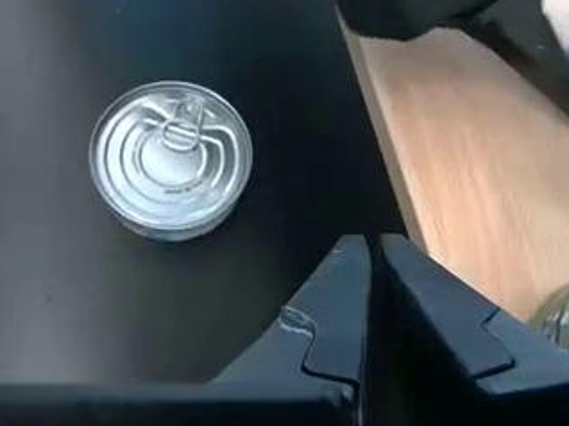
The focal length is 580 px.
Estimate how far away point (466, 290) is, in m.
0.080
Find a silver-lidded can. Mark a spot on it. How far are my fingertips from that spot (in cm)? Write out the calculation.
Where the fingertips would meet: pixel (384, 269), depth ≈ 10.9 cm
Silver-lidded can: pixel (170, 149), depth ≈ 32.1 cm
Ahead = object depth - fingertip depth = 32.1 - 10.9 = 21.2 cm
Right of the fingertips ≈ -9.7 cm
Down from the fingertips ≈ -3.0 cm
Straight-line distance = √(ahead² + right² + down²) = √(21.2² + (-9.7)² + (-3.0)²) = 23.5 cm
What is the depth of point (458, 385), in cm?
6.4
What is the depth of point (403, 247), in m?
0.098
